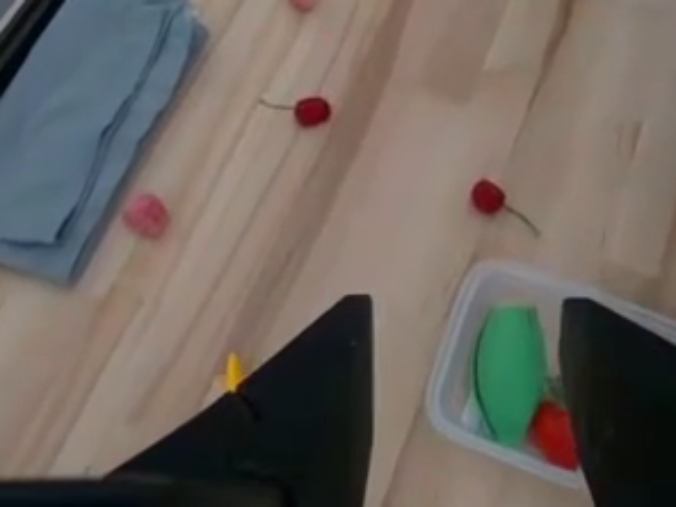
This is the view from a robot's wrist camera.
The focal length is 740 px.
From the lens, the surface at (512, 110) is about 0.588 metres away.
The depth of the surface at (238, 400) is 0.075 metres.
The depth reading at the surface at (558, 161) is 0.572 metres.
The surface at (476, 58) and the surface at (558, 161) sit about 0.113 metres from each other.
